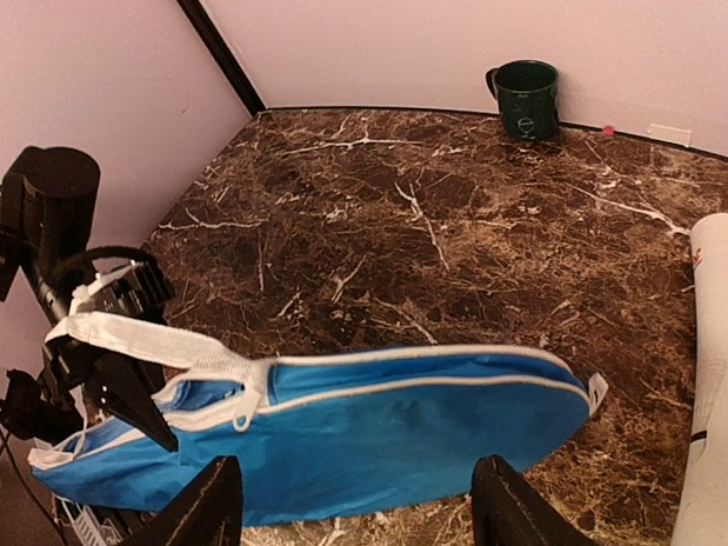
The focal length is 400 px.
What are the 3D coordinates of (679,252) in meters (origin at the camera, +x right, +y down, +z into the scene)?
(0.335, -0.022, 0.339)

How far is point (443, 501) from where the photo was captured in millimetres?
298

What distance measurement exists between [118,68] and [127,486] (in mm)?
721

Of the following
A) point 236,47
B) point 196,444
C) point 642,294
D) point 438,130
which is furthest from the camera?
point 236,47

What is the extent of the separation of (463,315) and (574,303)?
0.11 m

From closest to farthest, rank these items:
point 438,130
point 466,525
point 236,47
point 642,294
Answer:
1. point 466,525
2. point 642,294
3. point 438,130
4. point 236,47

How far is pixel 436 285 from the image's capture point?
1.407 feet

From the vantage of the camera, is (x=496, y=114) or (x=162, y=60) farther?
(x=162, y=60)

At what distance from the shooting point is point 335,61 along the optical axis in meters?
0.67

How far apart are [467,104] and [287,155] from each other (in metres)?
0.32

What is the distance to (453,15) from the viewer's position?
483 mm

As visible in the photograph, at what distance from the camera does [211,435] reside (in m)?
0.21

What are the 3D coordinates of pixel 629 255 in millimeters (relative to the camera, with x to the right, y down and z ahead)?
(279, -18, 361)

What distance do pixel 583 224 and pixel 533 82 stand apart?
218 mm

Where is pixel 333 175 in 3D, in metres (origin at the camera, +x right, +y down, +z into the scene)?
(-0.047, -0.148, 0.605)

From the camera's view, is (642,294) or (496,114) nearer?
(642,294)

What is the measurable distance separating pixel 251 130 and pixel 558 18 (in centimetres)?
64.0

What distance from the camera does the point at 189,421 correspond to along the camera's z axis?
0.21m

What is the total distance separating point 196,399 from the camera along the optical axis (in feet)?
0.70

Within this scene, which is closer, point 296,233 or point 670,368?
point 670,368

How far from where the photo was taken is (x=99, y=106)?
0.60 meters

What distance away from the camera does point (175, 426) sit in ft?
0.73

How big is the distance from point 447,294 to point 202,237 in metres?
0.43
